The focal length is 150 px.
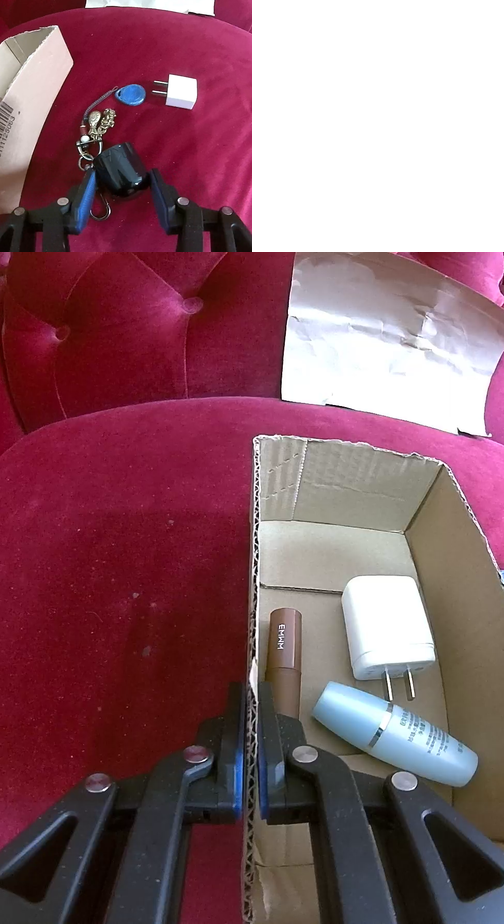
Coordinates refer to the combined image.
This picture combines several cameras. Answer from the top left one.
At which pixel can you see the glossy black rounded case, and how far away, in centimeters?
[121, 169], 10.7 centimeters

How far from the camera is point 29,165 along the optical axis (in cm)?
14.6

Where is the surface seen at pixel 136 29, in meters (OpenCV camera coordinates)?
(0.018, -0.163, 0.220)

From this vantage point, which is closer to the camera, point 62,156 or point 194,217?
point 194,217

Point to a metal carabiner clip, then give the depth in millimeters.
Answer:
[100,211], 125 millimeters

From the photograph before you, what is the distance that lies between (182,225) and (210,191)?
0.279ft

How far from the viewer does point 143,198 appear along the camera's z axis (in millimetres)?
128

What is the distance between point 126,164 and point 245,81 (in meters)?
0.204

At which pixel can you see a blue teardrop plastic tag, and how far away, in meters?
(131, 95), 0.164 meters

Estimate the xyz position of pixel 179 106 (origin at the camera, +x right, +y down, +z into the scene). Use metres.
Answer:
(0.056, -0.020, 0.152)

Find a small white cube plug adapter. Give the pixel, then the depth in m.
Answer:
(181, 95), 0.137 m

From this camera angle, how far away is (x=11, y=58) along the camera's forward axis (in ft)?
0.591

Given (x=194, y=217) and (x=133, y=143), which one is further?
(x=133, y=143)

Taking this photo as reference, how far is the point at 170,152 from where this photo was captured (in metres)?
0.142

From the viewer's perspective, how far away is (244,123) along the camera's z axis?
0.143 meters

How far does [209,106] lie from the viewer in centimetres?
15.5

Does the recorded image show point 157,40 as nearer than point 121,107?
No

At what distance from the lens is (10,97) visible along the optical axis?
0.339 feet

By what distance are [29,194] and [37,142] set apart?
6.1 centimetres

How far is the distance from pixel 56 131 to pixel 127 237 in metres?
0.134

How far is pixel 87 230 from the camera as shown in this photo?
0.117m
